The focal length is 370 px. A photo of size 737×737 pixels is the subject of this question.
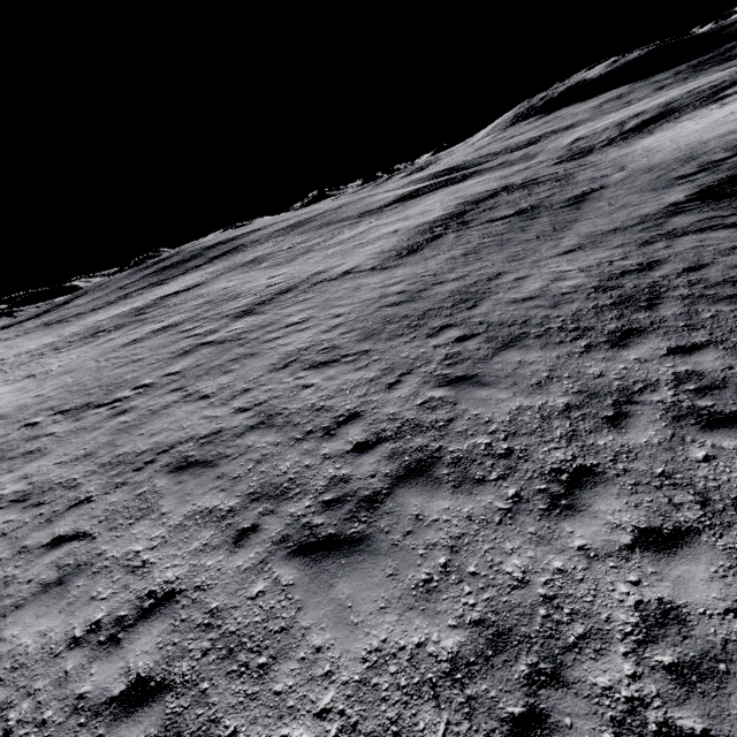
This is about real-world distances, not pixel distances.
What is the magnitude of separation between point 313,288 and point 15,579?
15.1 metres

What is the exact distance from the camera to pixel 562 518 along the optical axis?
4.39 m

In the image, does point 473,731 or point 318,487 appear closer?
point 473,731

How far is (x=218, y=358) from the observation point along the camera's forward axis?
1353 centimetres

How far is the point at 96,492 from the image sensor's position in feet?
25.6

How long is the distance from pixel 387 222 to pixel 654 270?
2345 centimetres

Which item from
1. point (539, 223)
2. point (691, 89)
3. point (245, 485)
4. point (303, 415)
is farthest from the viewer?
point (691, 89)

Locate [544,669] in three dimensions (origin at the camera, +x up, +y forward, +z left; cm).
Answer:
(-266, 325, -155)

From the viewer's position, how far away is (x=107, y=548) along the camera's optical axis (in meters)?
6.16

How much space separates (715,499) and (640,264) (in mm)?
8156

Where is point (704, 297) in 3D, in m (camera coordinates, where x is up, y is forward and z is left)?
(1.49, 7.74, -7.05)

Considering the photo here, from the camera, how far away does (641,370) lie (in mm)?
6281

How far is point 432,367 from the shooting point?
325 inches

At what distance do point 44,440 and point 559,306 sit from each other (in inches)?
602

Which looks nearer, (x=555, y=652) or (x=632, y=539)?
(x=555, y=652)

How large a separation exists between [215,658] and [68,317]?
60749 mm

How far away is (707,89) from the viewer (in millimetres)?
31641

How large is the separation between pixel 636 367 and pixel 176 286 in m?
46.3

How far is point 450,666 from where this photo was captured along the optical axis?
3461mm

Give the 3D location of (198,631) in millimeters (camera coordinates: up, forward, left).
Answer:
(-3171, 4441, 2047)

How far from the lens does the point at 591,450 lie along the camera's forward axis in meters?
5.11

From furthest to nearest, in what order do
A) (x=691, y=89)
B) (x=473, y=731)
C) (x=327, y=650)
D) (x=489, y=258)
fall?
(x=691, y=89)
(x=489, y=258)
(x=327, y=650)
(x=473, y=731)

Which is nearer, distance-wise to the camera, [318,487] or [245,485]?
[318,487]
